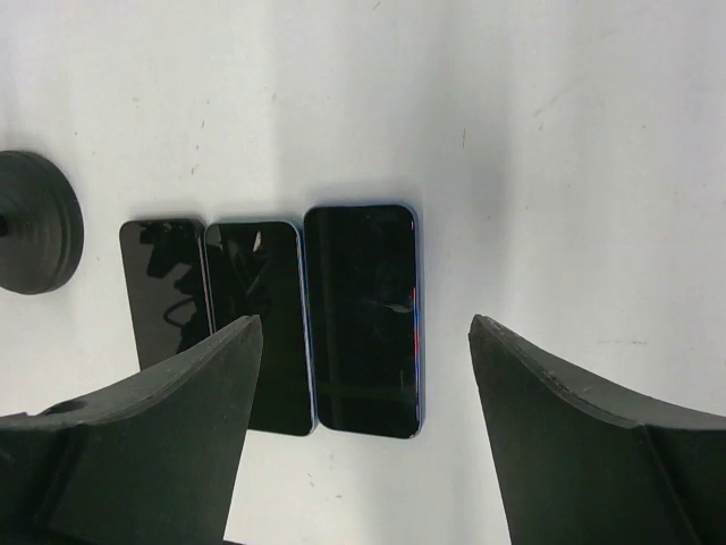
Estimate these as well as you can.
depth offset the spot at x=84, y=25 relative to the spot at x=427, y=149: 5.5 centimetres
depth offset the spot at x=55, y=240 relative to the spot at x=369, y=30: 7.9 centimetres
depth offset the spot at x=32, y=101 relative to the spot at x=540, y=301: 8.5 centimetres
measured depth of the spot at x=326, y=492: 30.8 centimetres
spatial distance the spot at x=84, y=25 to the spot at x=326, y=492: 36.5 centimetres
